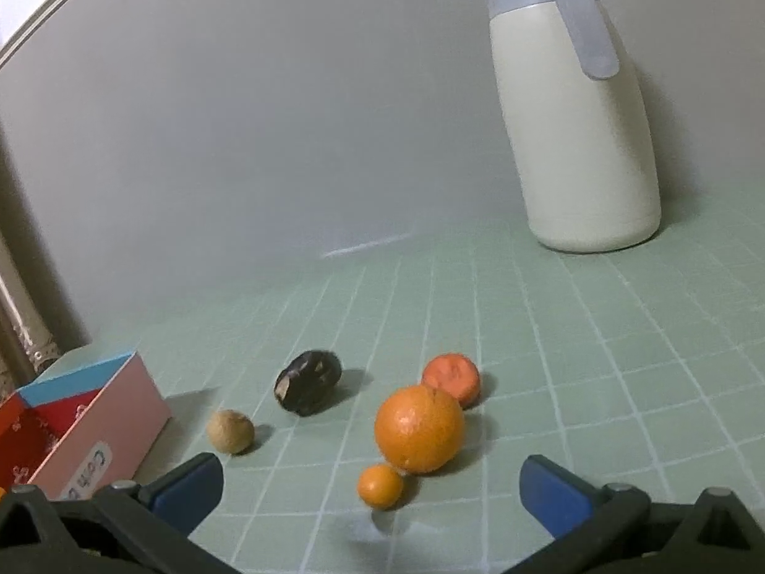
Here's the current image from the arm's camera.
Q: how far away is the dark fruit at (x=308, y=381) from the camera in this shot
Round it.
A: Relative to the camera, the dark fruit at (x=308, y=381) sits at a depth of 26 centimetres.
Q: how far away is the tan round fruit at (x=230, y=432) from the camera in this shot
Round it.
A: Relative to the camera, the tan round fruit at (x=230, y=432) sits at a depth of 25 centimetres.
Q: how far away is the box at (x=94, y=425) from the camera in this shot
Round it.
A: Relative to the camera, the box at (x=94, y=425) sits at a depth of 24 centimetres.
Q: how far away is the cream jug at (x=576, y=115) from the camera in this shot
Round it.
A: Relative to the camera, the cream jug at (x=576, y=115) sits at a depth of 29 centimetres.
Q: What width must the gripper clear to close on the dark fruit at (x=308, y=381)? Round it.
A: To fit around the dark fruit at (x=308, y=381), the fingers should spread 3 centimetres.
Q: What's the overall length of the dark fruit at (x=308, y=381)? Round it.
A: The longest measurement of the dark fruit at (x=308, y=381) is around 4 centimetres.
